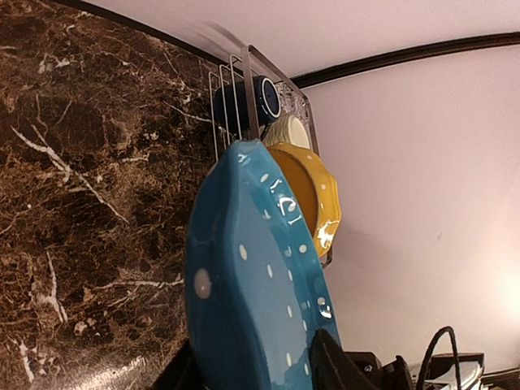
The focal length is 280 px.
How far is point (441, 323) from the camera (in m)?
0.636
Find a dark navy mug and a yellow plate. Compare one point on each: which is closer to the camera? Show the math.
Dark navy mug: at (268, 103), depth ~ 43.0 cm
Yellow plate: at (313, 184), depth ~ 34.6 cm
Depths: 34.6 < 43.0
Closer: yellow plate
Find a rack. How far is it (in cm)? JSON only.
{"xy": [295, 101], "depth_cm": 56.1}
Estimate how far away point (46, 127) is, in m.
0.222
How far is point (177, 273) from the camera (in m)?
0.358
